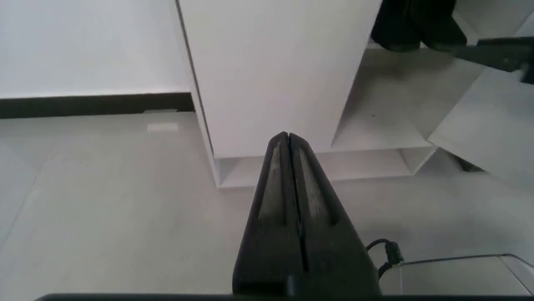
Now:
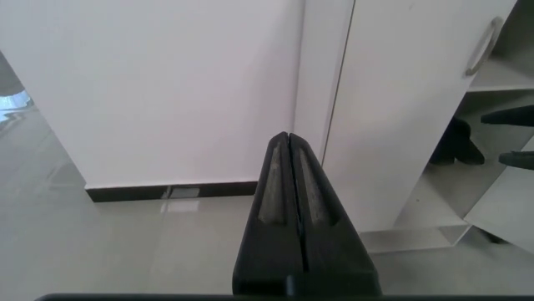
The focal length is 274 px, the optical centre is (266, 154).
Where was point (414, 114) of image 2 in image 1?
out of view
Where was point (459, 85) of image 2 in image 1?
out of view
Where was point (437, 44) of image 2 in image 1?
out of view
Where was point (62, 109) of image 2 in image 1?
out of view
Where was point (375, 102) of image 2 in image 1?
out of view
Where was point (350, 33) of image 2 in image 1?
out of view
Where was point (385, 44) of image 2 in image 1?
out of view
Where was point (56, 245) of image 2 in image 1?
out of view
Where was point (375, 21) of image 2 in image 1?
out of view
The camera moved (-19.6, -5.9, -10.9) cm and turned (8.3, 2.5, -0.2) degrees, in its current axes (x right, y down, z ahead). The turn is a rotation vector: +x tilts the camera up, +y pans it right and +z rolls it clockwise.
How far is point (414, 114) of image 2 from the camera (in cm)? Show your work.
Same point in image 1: out of view, so can't triangulate
Depth ≈ 41.2 cm
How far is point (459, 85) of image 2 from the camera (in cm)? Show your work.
Same point in image 1: out of view, so can't triangulate
Depth ≈ 38.9 cm
